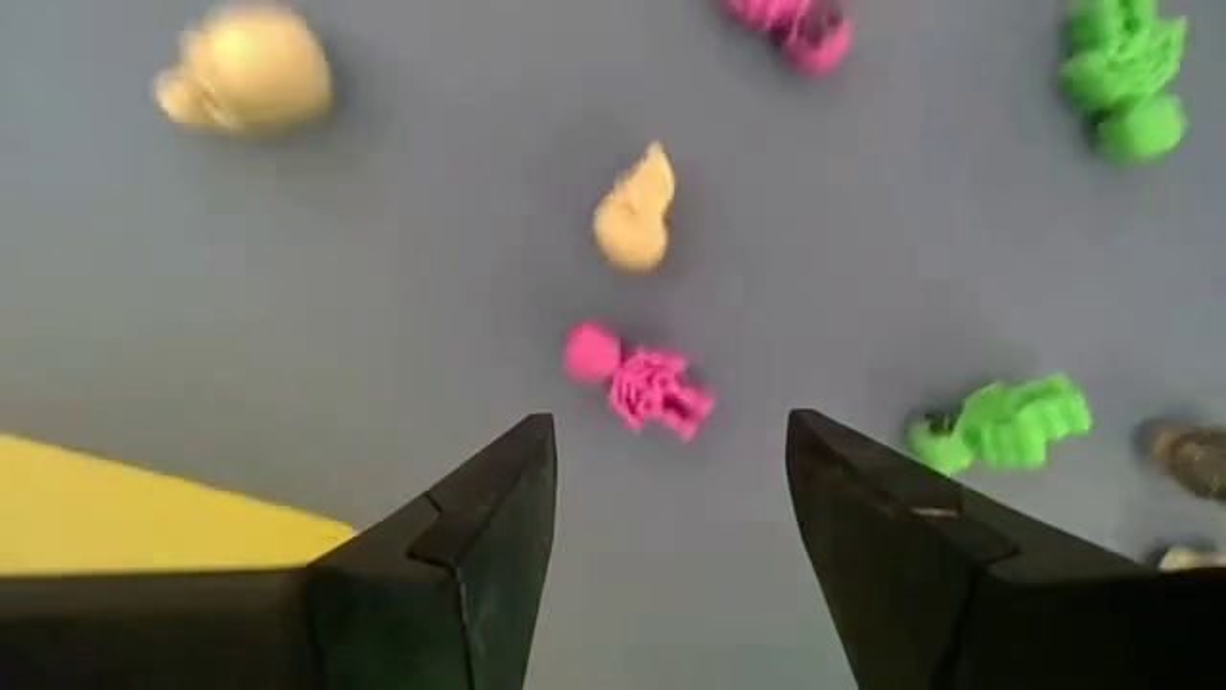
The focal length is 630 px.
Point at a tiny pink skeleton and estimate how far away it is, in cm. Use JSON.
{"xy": [654, 393], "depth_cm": 13.7}
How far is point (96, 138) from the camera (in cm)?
13.2
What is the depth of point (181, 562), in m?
0.125
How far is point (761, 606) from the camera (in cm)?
15.9
